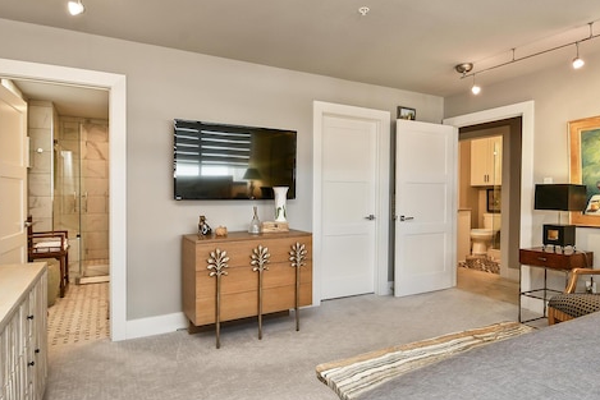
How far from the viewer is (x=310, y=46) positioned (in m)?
3.46

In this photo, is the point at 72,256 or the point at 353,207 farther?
the point at 72,256

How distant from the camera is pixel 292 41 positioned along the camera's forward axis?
335 cm

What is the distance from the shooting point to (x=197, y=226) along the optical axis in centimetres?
360

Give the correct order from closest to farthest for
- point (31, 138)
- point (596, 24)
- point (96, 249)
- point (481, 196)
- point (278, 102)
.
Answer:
point (596, 24)
point (278, 102)
point (31, 138)
point (96, 249)
point (481, 196)

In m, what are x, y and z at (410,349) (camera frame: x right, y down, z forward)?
(0.50, 0.68, 1.76)

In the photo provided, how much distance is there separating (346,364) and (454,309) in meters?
2.83

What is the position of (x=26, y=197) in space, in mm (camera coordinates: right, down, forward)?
(-2672, -16, 3968)

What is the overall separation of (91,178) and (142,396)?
4.86 meters

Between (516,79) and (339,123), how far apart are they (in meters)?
1.90

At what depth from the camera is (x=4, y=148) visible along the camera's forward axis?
331cm

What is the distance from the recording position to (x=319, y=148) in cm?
423

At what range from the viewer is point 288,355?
288cm

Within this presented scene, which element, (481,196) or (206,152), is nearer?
(206,152)

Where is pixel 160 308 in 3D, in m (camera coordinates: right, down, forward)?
(-1.21, 0.95, 3.43)

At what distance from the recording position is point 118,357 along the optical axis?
113 inches

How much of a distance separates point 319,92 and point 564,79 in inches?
92.4

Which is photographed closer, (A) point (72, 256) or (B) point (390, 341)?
(B) point (390, 341)

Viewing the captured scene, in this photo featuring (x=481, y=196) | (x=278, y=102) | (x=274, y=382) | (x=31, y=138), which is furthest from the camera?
(x=481, y=196)

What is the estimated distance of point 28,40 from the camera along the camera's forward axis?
306 cm

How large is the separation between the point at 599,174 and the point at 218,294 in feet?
11.3

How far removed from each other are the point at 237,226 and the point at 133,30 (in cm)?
179

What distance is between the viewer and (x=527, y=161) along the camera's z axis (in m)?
4.04
